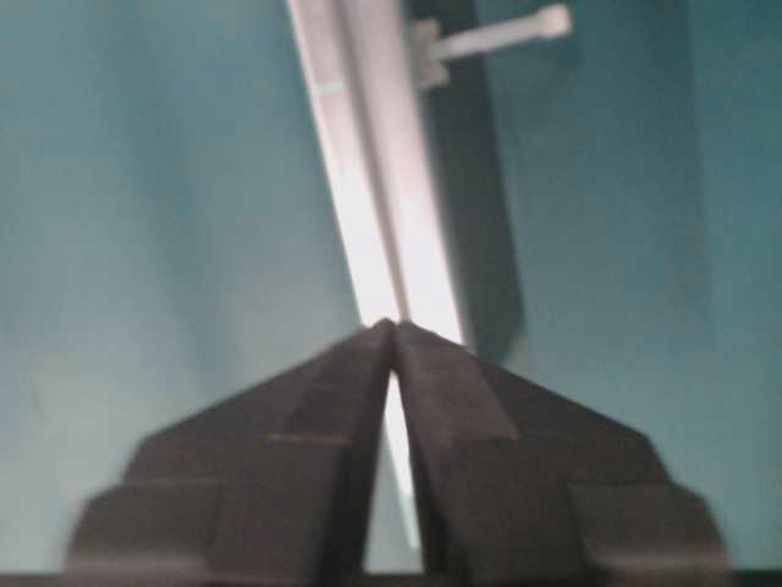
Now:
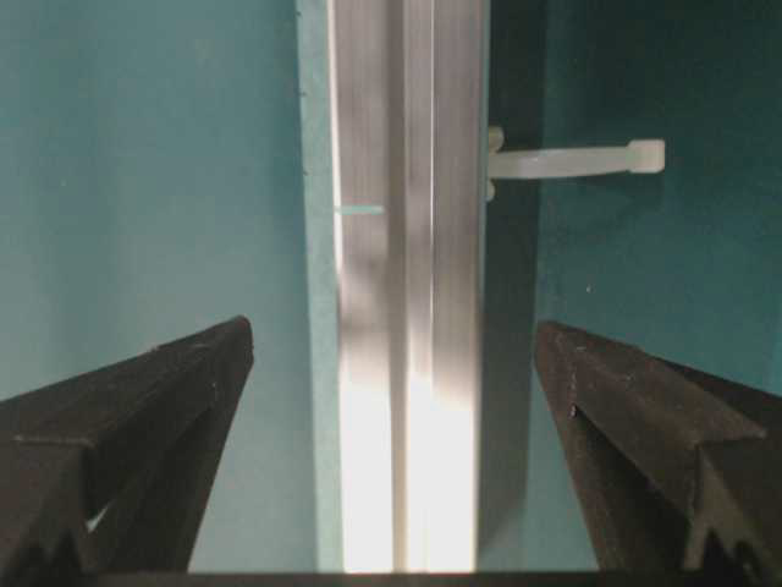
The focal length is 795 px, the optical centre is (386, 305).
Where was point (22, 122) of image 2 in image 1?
[103, 89]
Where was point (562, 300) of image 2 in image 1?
[521, 152]
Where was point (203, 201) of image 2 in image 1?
[238, 123]
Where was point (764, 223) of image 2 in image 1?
[669, 59]
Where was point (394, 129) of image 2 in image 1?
[337, 25]
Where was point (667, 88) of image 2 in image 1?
out of view
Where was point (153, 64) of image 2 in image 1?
[185, 28]
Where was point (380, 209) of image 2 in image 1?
[339, 84]
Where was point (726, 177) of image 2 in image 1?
[630, 28]
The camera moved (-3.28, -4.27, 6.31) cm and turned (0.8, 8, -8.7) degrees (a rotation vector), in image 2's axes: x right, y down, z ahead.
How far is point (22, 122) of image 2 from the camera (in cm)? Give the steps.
In image 1: (103, 89)
Lens distortion: small
With the camera's turn undone = (103, 89) rotated by (-0.8, -8, 8.7) degrees = (11, 37)
Shift in y = 37 − 122 = -85 px
Pixels from centre = 37 − 305 = -268 px
Depth = (focal length × move down − pixels from centre × move ahead) ÷ shift = (795 × (-4.27) − (-268) × 6.31) ÷ (-85) = (-3394.65 − (-1691.08)) ÷ (-85) = -1703.57 ÷ (-85) = 20.0 cm
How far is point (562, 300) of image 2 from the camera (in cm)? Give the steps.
In image 1: (521, 152)
Lens distortion: small
With the camera's turn undone = (521, 152) rotated by (-0.8, -8, 8.7) degrees = (429, 179)
Shift in x = 429 − 562 = -133 px
Pixels from centre = 429 − 386 = 43 px
Depth = (focal length × move right − pixels from centre × move ahead) ÷ shift = (795 × (-3.28) − 43 × 6.31) ÷ (-133) = (-2607.6 − 271.33) ÷ (-133) = -2878.93 ÷ (-133) = 21.6 cm
